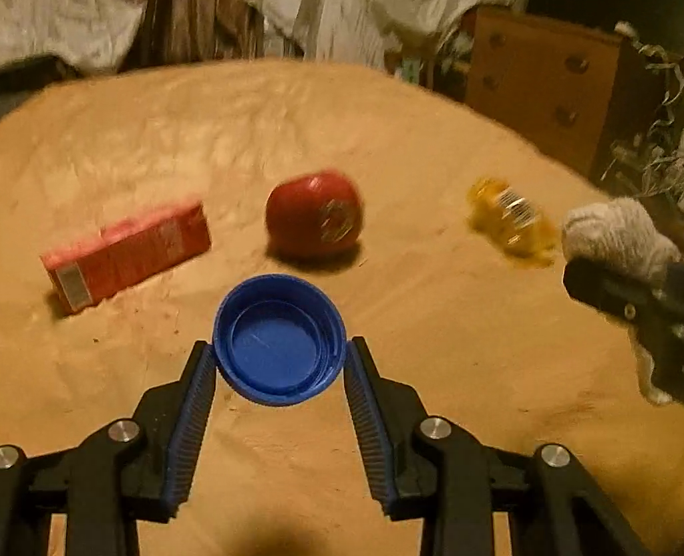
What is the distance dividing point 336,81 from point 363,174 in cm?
58.0

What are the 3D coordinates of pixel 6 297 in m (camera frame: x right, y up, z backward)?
(-0.267, -0.020, -0.248)

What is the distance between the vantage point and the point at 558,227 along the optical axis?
16.89 inches

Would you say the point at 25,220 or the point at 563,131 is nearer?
the point at 25,220

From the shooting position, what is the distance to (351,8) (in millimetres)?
1570

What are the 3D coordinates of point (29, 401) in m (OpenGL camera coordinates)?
(-0.184, -0.079, -0.186)

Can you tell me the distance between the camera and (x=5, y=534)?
0.118 ft

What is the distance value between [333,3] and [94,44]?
1111 mm

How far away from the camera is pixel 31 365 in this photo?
0.677 feet

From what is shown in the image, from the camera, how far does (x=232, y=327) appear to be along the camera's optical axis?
11.0cm

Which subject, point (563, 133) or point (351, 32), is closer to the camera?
point (563, 133)

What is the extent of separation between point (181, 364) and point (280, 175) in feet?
0.990

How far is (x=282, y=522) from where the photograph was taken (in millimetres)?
168

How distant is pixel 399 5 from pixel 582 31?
927 millimetres

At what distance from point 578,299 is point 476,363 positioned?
0.437 ft

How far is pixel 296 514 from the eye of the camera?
0.565ft

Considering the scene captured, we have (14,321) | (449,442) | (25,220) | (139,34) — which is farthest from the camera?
(139,34)

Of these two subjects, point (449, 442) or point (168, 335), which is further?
point (168, 335)

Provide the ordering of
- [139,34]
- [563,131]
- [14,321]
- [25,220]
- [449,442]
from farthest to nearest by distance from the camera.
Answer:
[139,34], [563,131], [25,220], [14,321], [449,442]

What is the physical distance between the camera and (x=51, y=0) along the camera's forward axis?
124.6 cm

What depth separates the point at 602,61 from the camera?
93.8cm

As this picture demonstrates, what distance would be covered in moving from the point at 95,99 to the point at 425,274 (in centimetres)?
87.9

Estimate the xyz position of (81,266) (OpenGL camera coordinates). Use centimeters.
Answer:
(-18.2, 0.6, -24.7)
